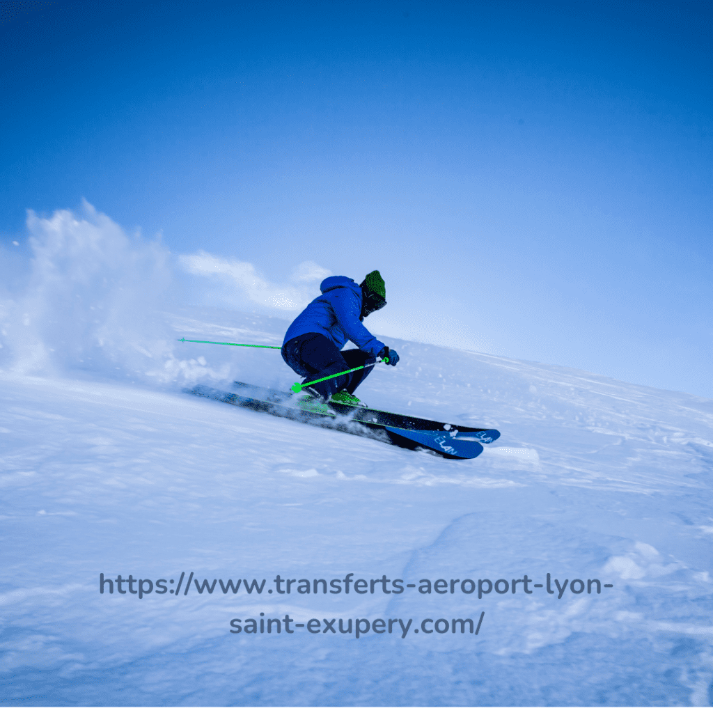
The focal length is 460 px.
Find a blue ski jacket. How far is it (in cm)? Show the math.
Pixel: (335, 317)
Endpoints: (307, 305), (384, 345)
Span in the image = √((384 − 307)² + (345 − 305)²) = 87 px
Real span ≈ 49.7 cm
Distance from the camera = focal length × real span ÷ span in the image = 460 × 49.7 ÷ 87 = 262.8 cm
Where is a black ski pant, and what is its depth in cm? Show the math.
Pixel: (326, 363)
Endpoints: (283, 348), (365, 377)
Span in the image = √((365 − 283)² + (377 − 348)²) = 87 px
Real span ≈ 49.2 cm
Distance from the camera = focal length × real span ÷ span in the image = 460 × 49.2 ÷ 87 = 260.1 cm
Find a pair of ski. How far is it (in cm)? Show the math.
Pixel: (361, 420)
Endpoints: (183, 390), (498, 437)
Span in the image = √((498 − 183)² + (437 − 390)²) = 318 px
Real span ≈ 170.9 cm
Distance from the camera = focal length × real span ÷ span in the image = 460 × 170.9 ÷ 318 = 247.2 cm
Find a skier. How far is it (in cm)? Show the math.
Pixel: (334, 333)
Endpoints: (316, 397), (370, 272)
Span in the image = √((370 − 316)² + (397 − 272)²) = 136 px
Real span ≈ 77.8 cm
Distance from the camera = focal length × real span ÷ span in the image = 460 × 77.8 ÷ 136 = 263.1 cm
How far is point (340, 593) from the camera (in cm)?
106.3
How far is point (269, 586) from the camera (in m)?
1.05
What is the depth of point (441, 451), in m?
2.20
